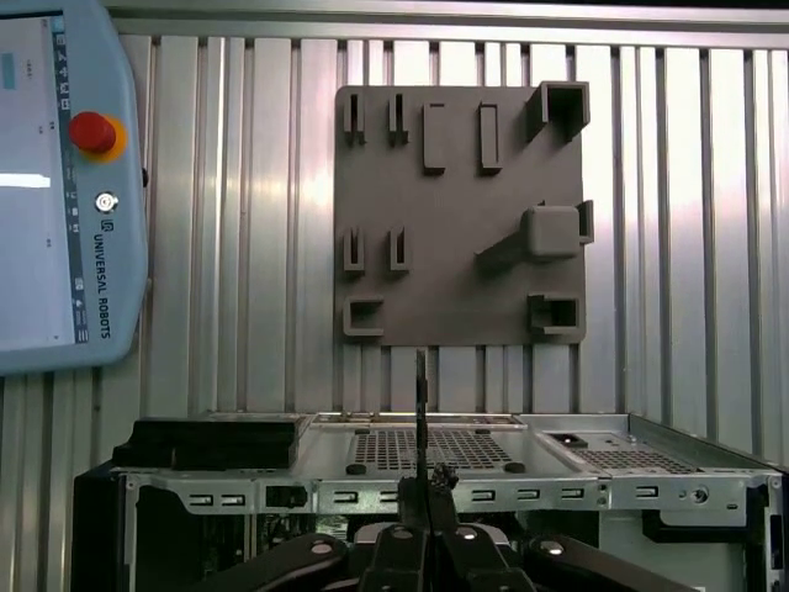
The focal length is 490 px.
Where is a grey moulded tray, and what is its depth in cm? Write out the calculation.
Pixel: (464, 221)
Endpoints: (335, 213), (592, 213)
Size in pixels = 592 - 335 = 257 px
Real size: about 20.4 cm
Distance from the camera = focal length * real size / size in pixels = 490 * 20.4 / 257 = 38.9 cm
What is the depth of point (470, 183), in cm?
40.8
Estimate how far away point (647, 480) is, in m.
0.24
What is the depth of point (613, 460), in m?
0.32
